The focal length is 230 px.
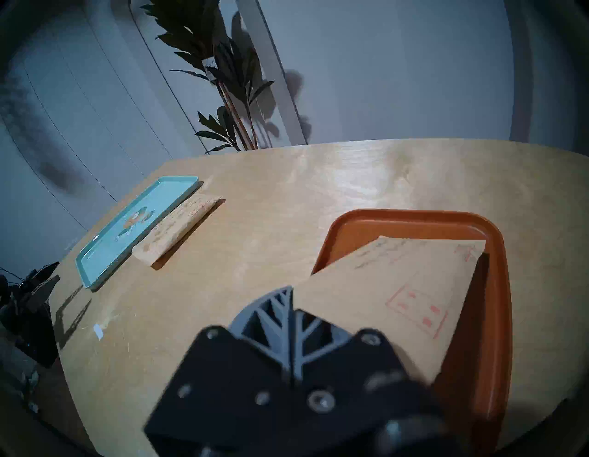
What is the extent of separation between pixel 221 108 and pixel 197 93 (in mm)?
603

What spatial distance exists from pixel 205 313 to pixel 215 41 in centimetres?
164.7

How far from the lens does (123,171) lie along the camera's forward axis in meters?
2.15

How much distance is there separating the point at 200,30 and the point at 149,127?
5.252ft

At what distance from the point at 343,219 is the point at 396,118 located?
1348 mm

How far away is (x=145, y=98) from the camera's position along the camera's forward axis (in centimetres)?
198.0

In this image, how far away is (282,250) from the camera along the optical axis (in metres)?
0.28

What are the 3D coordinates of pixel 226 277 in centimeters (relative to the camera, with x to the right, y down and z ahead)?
(-8.3, 6.4, 28.3)

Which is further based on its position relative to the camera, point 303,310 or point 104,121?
point 104,121

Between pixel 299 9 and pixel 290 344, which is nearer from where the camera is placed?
pixel 290 344

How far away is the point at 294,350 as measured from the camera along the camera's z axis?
74 mm

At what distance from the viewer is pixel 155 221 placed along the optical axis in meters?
0.45

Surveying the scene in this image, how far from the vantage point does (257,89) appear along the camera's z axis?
1.30 meters

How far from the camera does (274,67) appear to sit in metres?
1.35

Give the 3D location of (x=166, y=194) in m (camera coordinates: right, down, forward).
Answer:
(-0.326, -0.084, 0.559)

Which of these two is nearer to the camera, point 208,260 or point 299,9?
point 208,260

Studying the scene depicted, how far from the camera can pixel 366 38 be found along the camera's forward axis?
3.430ft
